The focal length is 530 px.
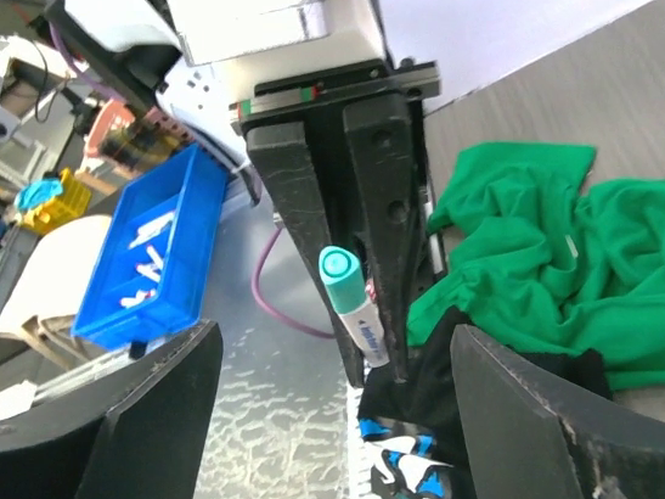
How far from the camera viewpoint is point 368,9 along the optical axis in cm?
17.5

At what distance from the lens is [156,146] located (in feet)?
3.169

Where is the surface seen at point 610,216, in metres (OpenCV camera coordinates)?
(0.238, -0.029, 0.444)

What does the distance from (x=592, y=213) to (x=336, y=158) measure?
36.1cm

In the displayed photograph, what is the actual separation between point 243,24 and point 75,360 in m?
0.968

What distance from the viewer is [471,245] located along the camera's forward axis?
0.520m

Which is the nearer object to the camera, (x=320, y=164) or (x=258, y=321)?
(x=320, y=164)

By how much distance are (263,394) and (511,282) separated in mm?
322

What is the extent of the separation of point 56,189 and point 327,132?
357.5cm

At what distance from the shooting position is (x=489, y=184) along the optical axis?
56.4cm

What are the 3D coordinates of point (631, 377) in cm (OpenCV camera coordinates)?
(23.0, 9.8, 39.3)

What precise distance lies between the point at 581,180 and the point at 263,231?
460 mm

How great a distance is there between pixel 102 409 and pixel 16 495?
0.027 m

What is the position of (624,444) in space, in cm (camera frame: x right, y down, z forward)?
(3.5, 2.3, 6.1)

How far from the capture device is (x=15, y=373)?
1.089 m

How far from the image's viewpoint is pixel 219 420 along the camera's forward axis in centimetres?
64.6

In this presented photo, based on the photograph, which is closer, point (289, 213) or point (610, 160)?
point (289, 213)

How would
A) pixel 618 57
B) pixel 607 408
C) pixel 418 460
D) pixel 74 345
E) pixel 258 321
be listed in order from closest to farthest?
1. pixel 607 408
2. pixel 418 460
3. pixel 618 57
4. pixel 258 321
5. pixel 74 345

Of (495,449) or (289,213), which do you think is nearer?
(495,449)

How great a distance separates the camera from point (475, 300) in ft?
1.592

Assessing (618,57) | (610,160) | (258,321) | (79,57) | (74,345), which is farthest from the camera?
(74,345)

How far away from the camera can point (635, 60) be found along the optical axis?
586 millimetres

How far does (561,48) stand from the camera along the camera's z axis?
0.666 metres
